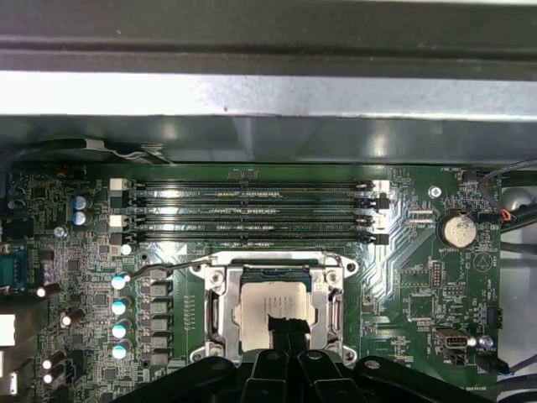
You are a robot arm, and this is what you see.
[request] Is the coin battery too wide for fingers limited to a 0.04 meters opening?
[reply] no
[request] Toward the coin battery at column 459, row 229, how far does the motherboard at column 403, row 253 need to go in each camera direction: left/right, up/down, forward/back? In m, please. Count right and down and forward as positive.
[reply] 0.033, -0.015, -0.005
